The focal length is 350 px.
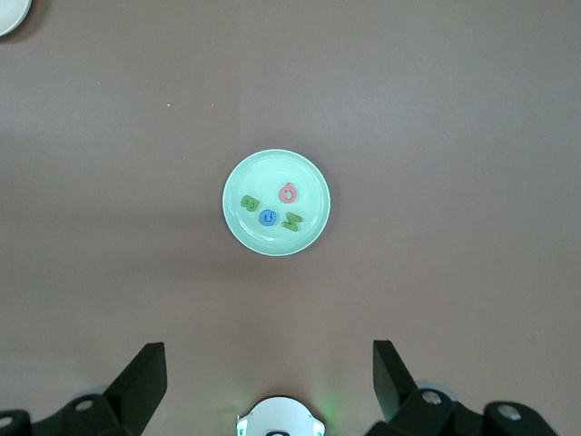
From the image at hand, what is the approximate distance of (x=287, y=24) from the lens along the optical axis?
614 mm

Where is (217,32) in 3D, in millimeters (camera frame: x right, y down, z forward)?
(-133, -332, 619)

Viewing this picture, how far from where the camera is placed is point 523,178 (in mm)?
649

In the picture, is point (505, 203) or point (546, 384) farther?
point (546, 384)

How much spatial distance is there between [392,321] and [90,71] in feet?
2.455

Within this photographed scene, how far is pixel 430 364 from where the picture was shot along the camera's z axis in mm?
723

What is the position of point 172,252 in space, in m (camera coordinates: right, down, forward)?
(-0.239, 0.066, 0.695)

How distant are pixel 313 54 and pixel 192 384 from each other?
0.704 m

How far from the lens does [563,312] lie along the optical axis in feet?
2.278

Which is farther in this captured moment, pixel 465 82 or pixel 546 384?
pixel 546 384

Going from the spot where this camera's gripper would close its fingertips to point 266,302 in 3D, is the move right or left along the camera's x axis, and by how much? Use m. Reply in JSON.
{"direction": "left", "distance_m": 0.042}

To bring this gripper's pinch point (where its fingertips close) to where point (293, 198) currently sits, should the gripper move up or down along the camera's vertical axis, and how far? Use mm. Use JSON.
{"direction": "up", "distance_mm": 99}

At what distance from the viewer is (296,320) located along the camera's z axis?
2.340ft

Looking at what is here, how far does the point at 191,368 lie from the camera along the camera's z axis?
740mm

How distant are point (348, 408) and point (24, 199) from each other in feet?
2.578

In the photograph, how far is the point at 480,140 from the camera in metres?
0.639

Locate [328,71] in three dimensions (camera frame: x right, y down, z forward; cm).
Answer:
(6.4, -26.5, 62.6)

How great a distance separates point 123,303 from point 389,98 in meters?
0.658

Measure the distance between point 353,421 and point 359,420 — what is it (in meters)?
0.012

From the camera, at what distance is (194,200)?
0.675 meters

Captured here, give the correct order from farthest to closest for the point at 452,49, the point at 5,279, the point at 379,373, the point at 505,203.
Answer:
the point at 5,279
the point at 505,203
the point at 452,49
the point at 379,373

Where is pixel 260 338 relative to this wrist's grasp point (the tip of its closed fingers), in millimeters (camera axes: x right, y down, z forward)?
(-56, 185, 559)

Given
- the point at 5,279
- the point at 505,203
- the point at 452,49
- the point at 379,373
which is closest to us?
the point at 379,373

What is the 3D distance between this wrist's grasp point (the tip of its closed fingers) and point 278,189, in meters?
0.513

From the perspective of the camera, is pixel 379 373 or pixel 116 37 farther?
pixel 116 37

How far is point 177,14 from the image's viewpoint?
61.6cm

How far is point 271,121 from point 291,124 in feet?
0.122
